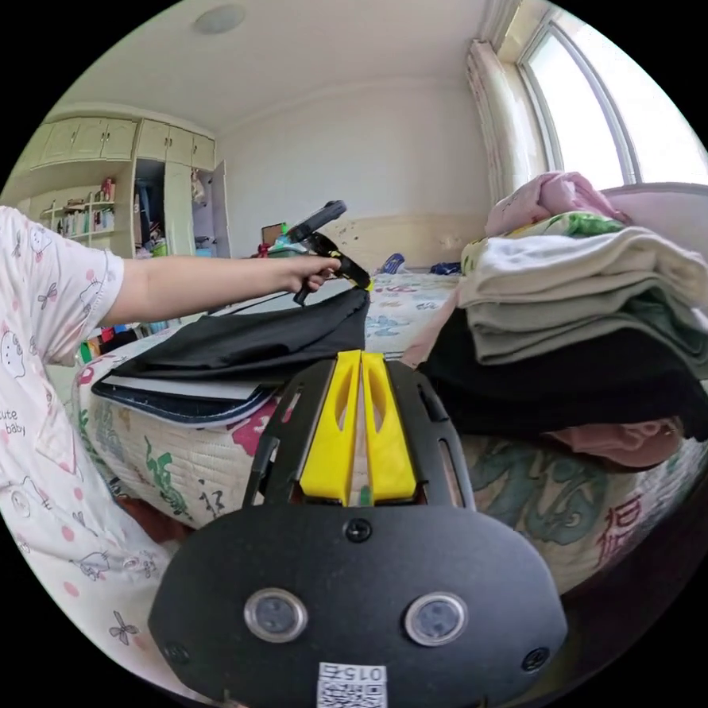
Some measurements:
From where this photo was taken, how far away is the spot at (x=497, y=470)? 14.7 centimetres.
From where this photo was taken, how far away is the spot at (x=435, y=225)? 204.4 centimetres.
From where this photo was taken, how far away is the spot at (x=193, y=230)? 218.0 centimetres.
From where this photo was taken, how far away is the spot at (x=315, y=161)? 200.2 centimetres.
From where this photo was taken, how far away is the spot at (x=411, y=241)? 214.2 centimetres.
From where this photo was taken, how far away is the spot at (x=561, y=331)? 12.5 centimetres.
